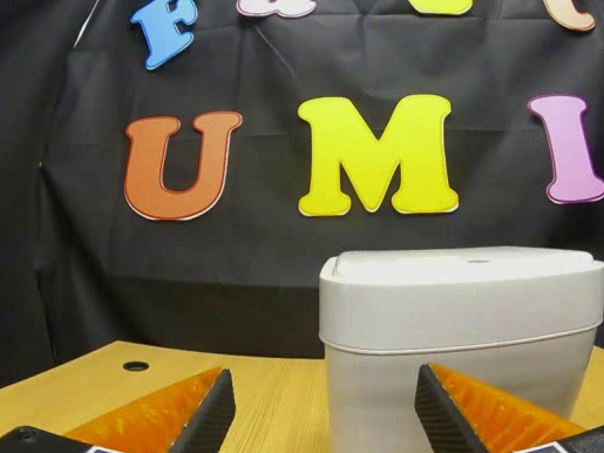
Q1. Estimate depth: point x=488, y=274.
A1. 18.8 cm

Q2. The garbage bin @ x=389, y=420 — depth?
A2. 20.2 cm

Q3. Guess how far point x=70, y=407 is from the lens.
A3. 39.6 cm

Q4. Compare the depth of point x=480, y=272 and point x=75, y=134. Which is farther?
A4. point x=75, y=134

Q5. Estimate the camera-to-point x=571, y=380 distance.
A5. 18.0 cm

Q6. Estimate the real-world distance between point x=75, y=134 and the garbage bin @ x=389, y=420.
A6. 98.1 cm

